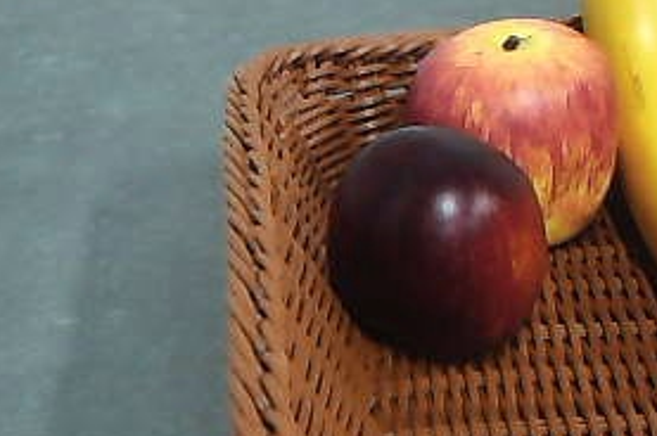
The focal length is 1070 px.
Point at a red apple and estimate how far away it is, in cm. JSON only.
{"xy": [522, 84], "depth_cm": 32.8}
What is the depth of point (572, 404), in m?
0.300
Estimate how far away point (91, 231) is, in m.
0.418
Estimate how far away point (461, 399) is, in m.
0.305
